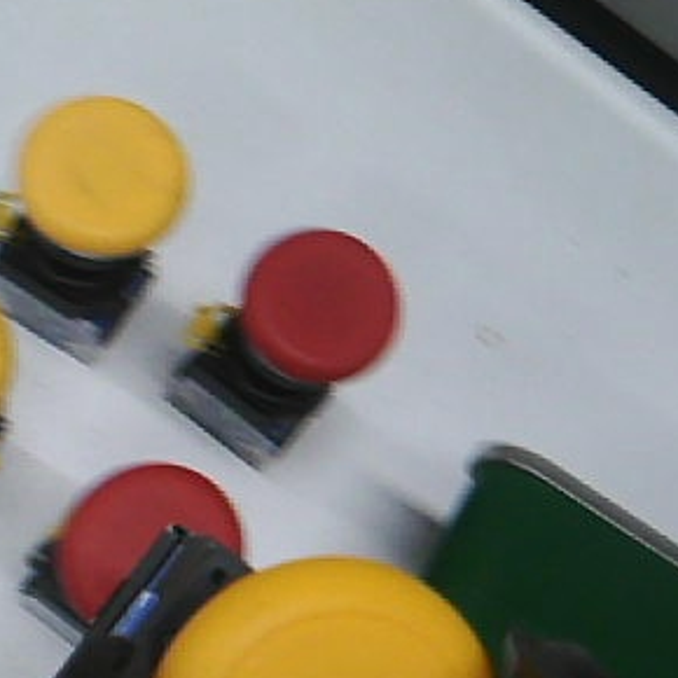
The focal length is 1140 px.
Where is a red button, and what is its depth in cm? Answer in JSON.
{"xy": [321, 319], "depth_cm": 25.5}
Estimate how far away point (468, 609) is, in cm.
25.4
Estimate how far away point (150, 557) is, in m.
0.185
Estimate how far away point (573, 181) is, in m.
0.379
